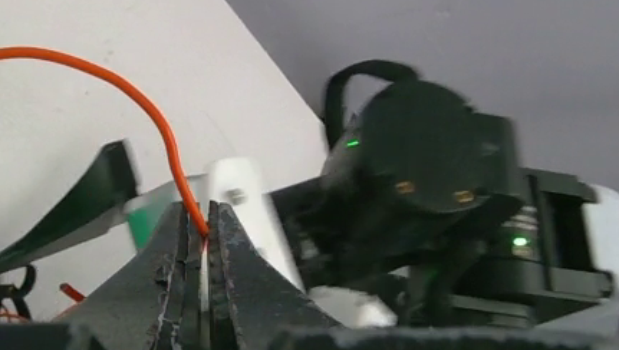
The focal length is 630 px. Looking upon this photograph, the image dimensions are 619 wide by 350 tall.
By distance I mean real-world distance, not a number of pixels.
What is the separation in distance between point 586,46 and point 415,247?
1.566ft

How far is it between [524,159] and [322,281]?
0.557 metres

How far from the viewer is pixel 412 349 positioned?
1.36 inches

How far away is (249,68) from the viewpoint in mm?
648

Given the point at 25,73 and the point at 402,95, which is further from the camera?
the point at 25,73

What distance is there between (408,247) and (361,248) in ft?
0.059

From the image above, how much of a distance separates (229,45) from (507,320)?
17.39 inches

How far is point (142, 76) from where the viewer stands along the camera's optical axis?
524 mm

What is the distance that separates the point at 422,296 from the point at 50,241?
0.536ft

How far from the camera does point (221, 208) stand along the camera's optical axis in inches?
5.34

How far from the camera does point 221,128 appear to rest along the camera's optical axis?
1.934 feet

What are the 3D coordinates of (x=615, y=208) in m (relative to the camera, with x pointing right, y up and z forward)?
(0.138, -0.015, 0.311)

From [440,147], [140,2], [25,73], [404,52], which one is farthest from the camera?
[404,52]

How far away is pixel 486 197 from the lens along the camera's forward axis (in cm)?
23.6

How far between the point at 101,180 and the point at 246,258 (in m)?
0.168

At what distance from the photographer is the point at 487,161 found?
240mm

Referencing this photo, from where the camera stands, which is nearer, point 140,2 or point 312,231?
point 312,231

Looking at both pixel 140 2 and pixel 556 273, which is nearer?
pixel 556 273

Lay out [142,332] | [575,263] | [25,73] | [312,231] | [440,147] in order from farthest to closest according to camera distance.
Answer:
1. [25,73]
2. [575,263]
3. [312,231]
4. [440,147]
5. [142,332]

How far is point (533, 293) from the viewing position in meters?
0.270

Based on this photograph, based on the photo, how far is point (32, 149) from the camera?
422 millimetres

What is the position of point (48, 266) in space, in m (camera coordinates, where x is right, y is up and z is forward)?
(-0.179, -0.063, 0.409)

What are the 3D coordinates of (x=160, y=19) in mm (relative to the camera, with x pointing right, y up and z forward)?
(-139, 145, 560)
